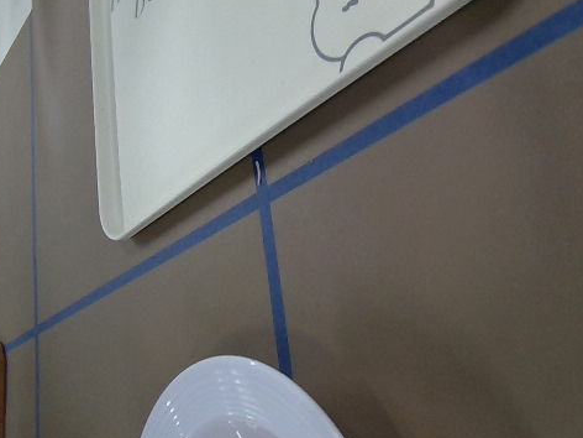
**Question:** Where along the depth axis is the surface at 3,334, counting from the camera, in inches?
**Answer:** 28

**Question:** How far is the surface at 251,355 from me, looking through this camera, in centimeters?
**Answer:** 32

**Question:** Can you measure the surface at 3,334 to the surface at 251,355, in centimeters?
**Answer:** 51

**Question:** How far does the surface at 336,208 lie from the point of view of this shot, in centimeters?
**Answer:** 28

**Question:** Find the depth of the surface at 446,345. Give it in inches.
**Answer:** 9

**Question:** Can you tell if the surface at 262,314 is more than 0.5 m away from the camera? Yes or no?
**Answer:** No

